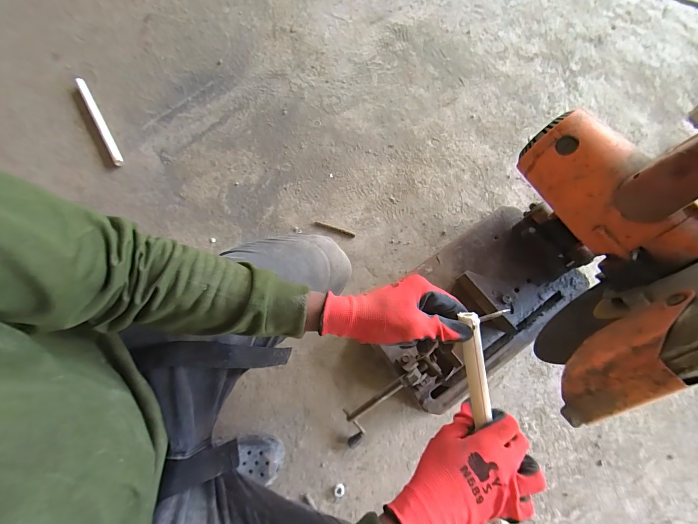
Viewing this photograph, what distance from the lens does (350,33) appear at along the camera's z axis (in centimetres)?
95.6

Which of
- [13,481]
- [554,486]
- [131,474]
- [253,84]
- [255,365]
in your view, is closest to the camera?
[13,481]

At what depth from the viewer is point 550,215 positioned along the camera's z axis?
606 millimetres

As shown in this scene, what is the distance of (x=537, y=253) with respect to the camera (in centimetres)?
65.7

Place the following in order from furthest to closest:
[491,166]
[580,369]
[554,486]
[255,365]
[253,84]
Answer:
[253,84], [491,166], [554,486], [255,365], [580,369]

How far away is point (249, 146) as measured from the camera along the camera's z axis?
86.1 cm

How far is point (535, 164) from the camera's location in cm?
42.0

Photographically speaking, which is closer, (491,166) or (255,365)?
(255,365)

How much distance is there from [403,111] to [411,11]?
36.2 centimetres

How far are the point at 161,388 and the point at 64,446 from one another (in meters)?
0.157

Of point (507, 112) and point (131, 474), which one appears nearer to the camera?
point (131, 474)

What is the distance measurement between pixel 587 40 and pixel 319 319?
1.208 m

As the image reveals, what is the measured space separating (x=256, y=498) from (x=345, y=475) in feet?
1.023

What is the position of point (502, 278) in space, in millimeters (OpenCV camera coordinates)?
(335, 37, 680)

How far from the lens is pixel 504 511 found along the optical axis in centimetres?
31.7

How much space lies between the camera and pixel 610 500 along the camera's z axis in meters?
0.624

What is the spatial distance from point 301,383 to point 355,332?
419mm

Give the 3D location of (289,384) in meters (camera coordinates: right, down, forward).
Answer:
(-0.135, 0.274, 0.696)

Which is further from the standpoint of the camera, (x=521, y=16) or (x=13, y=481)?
(x=521, y=16)

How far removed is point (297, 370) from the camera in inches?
27.60

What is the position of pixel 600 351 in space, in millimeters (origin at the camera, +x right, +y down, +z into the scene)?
(246, 88, 305)

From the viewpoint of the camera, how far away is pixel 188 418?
37.1cm

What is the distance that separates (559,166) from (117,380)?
0.587 meters
